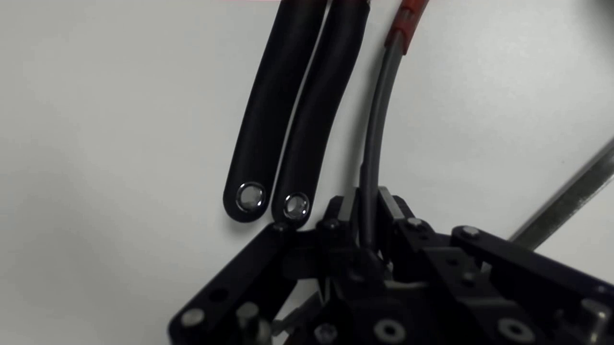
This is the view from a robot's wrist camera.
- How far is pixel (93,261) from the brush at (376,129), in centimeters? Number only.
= 20.5
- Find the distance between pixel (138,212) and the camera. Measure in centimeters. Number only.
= 21.6
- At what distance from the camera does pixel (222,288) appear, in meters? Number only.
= 0.095
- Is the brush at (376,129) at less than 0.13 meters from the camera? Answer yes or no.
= no
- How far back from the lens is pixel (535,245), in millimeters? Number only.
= 163
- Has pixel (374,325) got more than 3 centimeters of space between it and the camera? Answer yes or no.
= yes
